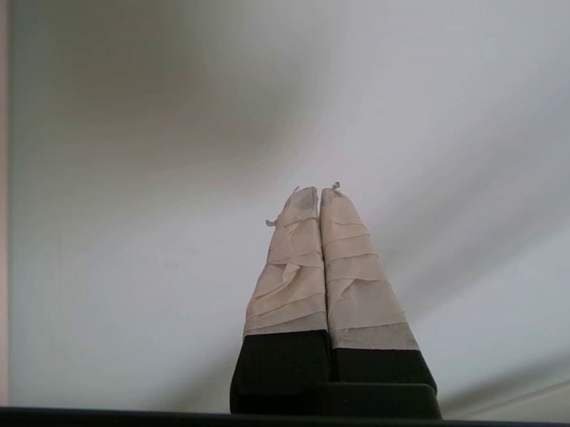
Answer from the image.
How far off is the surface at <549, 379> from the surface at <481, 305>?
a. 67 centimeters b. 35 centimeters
b. 35 centimeters
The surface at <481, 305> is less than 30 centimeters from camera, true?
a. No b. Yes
a. No
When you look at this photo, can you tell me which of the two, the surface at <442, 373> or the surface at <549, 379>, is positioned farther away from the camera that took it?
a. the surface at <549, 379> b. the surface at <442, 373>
a. the surface at <549, 379>
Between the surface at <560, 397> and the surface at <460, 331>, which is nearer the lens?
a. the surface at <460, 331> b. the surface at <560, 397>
a. the surface at <460, 331>
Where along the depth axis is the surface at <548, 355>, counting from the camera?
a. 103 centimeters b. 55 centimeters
b. 55 centimeters
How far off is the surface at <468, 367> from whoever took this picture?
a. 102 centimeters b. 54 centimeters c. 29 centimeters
b. 54 centimeters
